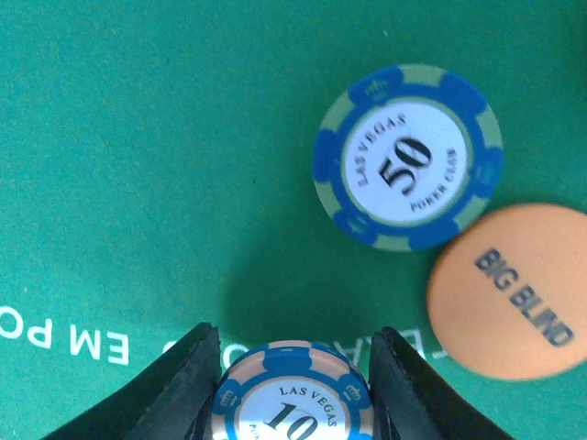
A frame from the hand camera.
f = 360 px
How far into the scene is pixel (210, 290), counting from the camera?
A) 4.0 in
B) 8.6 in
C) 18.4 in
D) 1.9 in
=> A
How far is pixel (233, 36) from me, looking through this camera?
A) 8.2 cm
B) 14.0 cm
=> A
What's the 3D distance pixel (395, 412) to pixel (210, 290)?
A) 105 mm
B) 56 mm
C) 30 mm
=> B
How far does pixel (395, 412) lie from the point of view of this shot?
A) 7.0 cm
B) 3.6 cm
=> A
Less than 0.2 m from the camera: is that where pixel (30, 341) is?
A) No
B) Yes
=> B
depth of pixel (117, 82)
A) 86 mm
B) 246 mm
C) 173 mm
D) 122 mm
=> A
